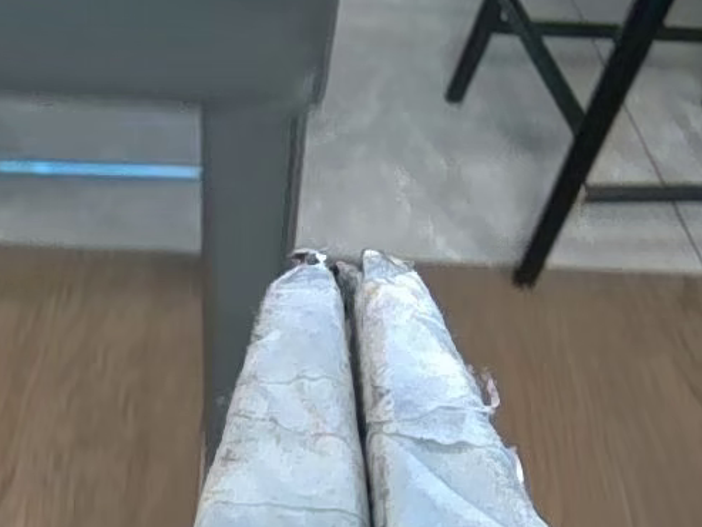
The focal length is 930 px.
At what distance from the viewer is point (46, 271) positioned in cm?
100.5

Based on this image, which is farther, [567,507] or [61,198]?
[61,198]

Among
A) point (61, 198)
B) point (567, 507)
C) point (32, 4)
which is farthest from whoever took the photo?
point (61, 198)

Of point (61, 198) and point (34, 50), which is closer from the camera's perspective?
point (34, 50)

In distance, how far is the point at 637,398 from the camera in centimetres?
100.4

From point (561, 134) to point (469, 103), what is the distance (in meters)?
0.137

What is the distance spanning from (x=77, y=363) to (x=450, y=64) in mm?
782

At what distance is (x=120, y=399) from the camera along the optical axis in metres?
0.898

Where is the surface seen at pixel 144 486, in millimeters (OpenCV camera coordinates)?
(-193, 207, 832)

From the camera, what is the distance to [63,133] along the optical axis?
1.187 m

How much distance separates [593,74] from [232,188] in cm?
118.2

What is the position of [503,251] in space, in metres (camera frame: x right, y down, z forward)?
(0.179, -0.013, 1.144)

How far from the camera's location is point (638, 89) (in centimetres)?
146.2

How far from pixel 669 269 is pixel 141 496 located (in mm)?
698

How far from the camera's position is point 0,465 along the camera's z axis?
82.3 centimetres

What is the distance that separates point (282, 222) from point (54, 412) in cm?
55.2

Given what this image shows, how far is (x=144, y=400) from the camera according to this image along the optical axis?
2.954ft

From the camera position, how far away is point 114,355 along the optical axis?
935 mm

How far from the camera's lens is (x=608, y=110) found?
0.974m

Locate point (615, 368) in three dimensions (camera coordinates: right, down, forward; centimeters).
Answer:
(28.4, 11.6, 103.0)

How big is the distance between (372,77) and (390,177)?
0.232 metres

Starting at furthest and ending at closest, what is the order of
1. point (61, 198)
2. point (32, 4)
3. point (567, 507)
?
point (61, 198) → point (567, 507) → point (32, 4)
